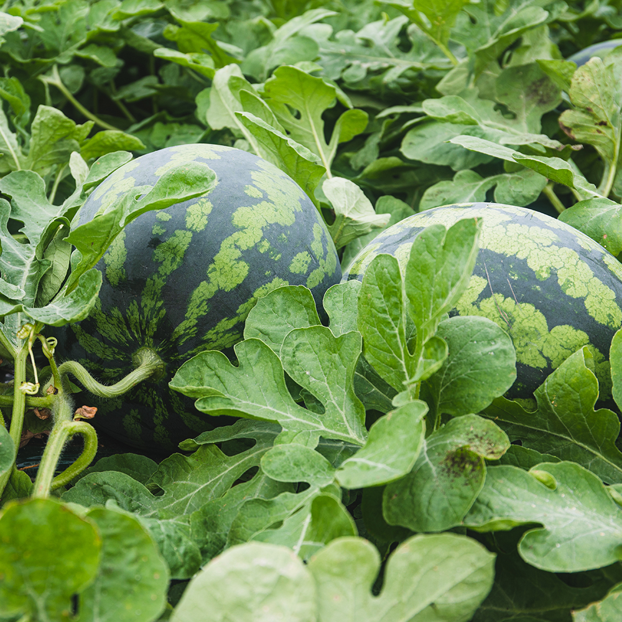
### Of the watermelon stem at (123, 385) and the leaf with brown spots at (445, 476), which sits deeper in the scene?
The watermelon stem

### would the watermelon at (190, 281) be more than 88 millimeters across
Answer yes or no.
Yes

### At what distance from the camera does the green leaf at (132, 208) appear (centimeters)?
66.2 centimeters

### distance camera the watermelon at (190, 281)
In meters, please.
0.740 meters

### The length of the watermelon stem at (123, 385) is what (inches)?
3.3 inches

